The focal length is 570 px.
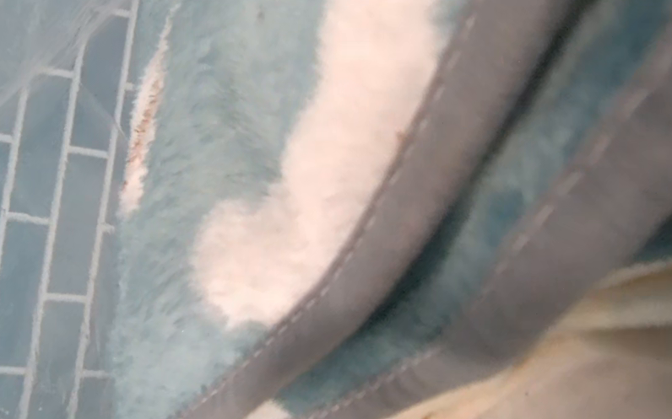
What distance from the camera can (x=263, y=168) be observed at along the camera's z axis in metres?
0.091

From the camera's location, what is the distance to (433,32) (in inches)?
2.55

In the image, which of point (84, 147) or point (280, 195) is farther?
point (84, 147)

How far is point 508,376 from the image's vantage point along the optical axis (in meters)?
0.165

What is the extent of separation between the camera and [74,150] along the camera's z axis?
504 mm

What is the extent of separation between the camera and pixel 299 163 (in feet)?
0.277

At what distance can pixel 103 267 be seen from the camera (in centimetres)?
52.6

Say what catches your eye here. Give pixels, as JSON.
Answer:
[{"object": "grey stitched hem", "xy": [415, 190]}]

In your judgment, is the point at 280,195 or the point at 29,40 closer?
the point at 280,195

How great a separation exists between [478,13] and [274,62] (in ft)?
0.112

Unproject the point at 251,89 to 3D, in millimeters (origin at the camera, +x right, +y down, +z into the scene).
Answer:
(-14, -19, 92)

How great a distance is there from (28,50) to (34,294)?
0.684 feet

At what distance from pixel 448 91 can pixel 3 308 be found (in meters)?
0.534

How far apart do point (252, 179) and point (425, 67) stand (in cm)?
3.8

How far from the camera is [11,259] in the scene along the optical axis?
48.7cm

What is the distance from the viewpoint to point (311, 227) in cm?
8.5

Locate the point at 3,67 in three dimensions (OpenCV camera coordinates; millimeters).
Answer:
(-298, -118, 468)
